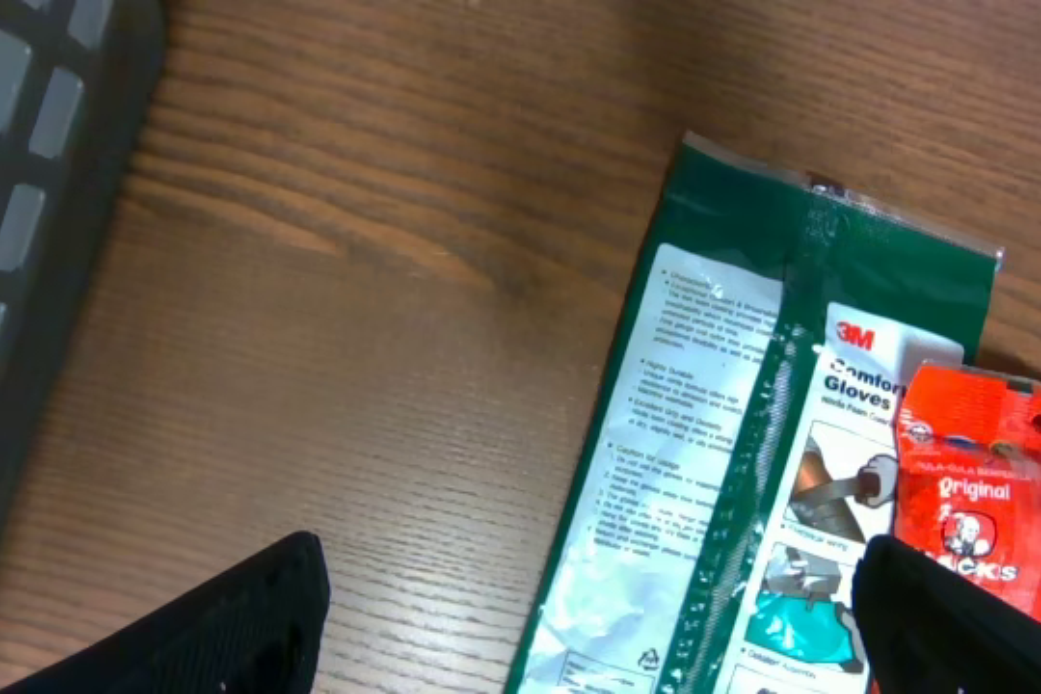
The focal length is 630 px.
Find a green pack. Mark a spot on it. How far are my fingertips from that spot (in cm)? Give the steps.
Where the fingertips would meet: pixel (575, 568), depth ≈ 9.5 cm
Green pack: pixel (802, 295), depth ≈ 24.4 cm
Ahead = object depth - fingertip depth = 24.4 - 9.5 = 14.9 cm
Right of the fingertips ≈ 8.7 cm
Down from the fingertips ≈ -5.4 cm
Total distance = sqrt(ahead^2 + right^2 + down^2) = sqrt(14.9^2 + 8.7^2 + (-5.4)^2) = 18.1 cm
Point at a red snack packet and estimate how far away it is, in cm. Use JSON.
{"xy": [1038, 465], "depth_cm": 22.7}
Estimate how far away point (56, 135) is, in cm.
19.3
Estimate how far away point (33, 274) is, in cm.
20.3
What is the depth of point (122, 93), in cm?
22.1
